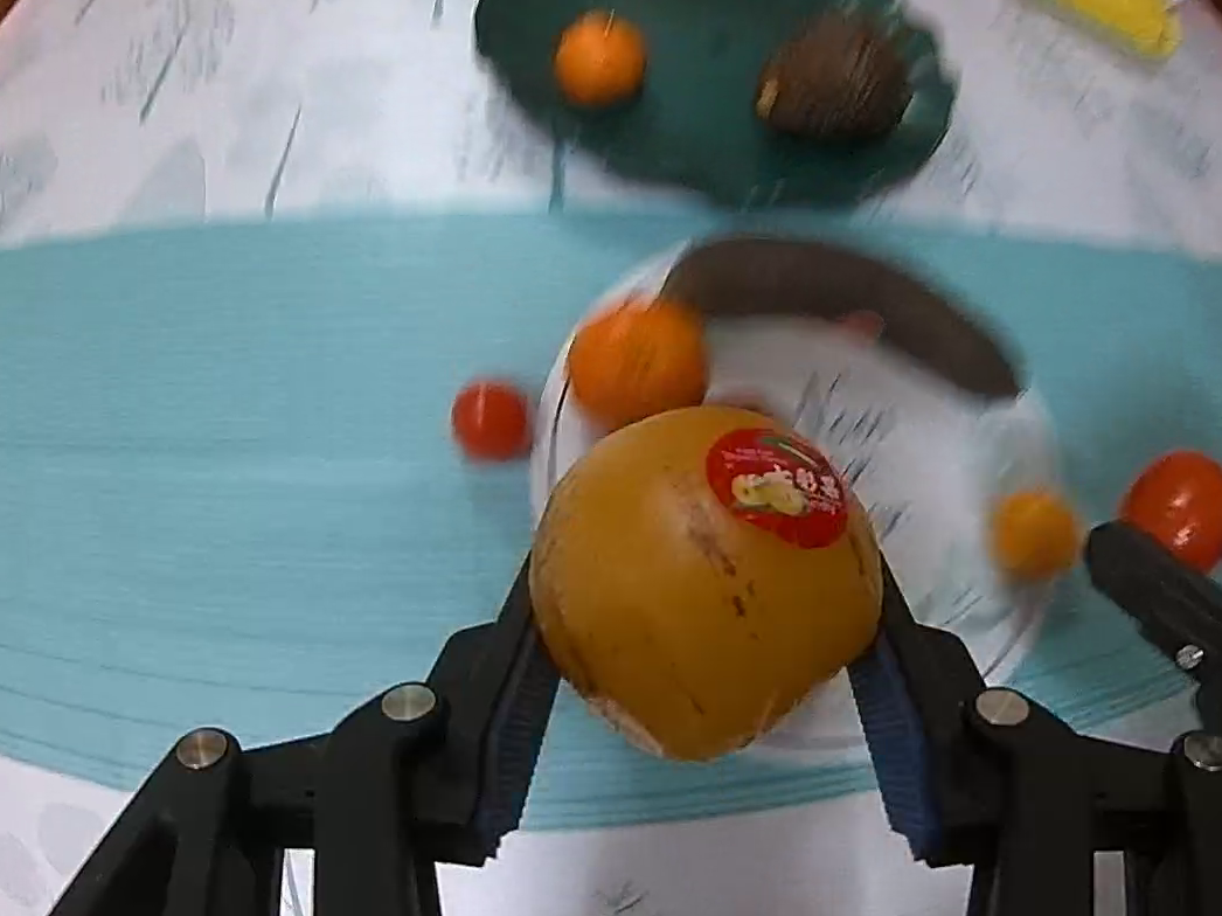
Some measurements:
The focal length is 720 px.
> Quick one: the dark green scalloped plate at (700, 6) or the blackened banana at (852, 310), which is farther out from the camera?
Farther: the dark green scalloped plate
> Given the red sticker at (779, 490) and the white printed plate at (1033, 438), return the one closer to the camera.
The red sticker is closest.
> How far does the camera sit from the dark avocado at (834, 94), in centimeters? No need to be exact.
Roughly 28 centimeters from the viewpoint.
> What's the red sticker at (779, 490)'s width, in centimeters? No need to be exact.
Probably around 2 centimeters.
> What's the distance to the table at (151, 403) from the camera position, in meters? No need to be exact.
I'd say 0.21 meters.
